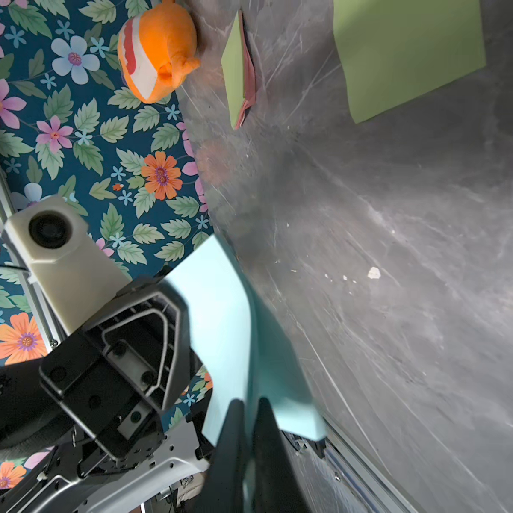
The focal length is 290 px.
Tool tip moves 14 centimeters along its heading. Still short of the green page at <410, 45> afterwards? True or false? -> false
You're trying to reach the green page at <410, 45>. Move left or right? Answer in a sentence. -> To line up with the green page at <410, 45>, the gripper must shift right.
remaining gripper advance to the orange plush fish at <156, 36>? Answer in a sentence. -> Moving straight along its axis, the tool tip reaches the level of the orange plush fish at <156, 36> after 39.2 centimeters.
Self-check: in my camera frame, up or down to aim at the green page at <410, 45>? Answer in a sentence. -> In the wrist camera frame, the gripper points at the green page at <410, 45> by going up.
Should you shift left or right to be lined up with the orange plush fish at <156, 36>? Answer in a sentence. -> Aligning the TCP with the orange plush fish at <156, 36> requires a shift to the left.
